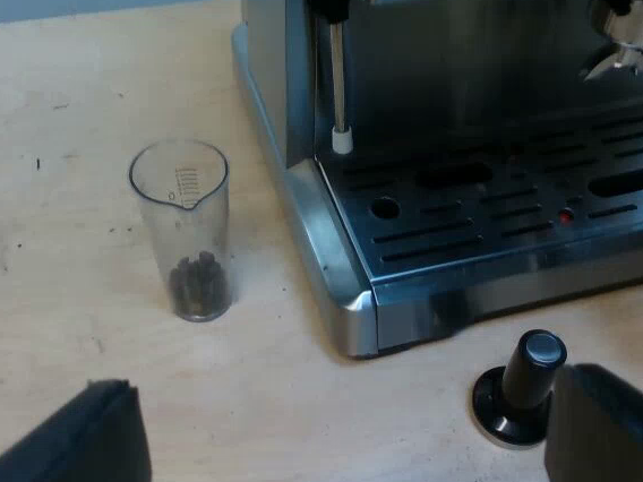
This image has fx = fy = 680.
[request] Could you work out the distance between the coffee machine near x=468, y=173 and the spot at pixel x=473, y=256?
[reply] ~0.076 m.
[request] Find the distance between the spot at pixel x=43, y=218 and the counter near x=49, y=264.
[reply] ~0.043 m.
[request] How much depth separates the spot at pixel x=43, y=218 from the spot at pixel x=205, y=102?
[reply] ~0.095 m.
